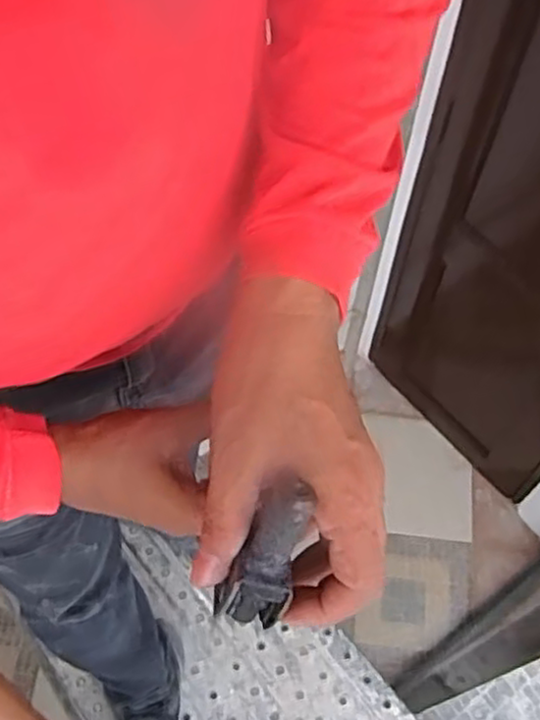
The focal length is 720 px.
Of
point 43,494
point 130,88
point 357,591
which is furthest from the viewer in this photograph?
point 43,494

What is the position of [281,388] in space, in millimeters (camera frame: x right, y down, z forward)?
(5, 13, 296)

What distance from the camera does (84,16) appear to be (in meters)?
0.23

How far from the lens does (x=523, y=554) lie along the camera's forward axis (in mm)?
2205

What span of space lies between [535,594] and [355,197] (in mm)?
2059

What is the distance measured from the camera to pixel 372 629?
2069 millimetres

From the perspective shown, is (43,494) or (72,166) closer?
(72,166)

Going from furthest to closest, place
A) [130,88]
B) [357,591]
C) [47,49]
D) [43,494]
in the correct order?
[43,494], [357,591], [130,88], [47,49]

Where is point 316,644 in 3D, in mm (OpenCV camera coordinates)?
(80, 486, 1170)

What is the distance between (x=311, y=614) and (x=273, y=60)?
24.1 centimetres

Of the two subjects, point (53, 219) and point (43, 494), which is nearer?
point (53, 219)

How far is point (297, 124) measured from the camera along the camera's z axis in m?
0.32

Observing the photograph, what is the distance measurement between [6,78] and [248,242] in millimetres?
112

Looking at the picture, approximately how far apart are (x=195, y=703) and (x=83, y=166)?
1045mm

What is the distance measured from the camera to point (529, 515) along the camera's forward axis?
215.4 centimetres

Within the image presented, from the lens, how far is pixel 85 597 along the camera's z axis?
72.8cm

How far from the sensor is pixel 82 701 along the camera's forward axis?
1.10 m

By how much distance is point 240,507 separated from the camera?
30.3 centimetres

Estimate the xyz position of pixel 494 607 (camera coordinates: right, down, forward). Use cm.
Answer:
(69.0, 76.4, 212.5)

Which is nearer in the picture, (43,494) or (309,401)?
(309,401)

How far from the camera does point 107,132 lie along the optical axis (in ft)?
0.86

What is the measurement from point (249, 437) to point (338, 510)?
0.05 m

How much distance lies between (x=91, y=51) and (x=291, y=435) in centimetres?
15.2
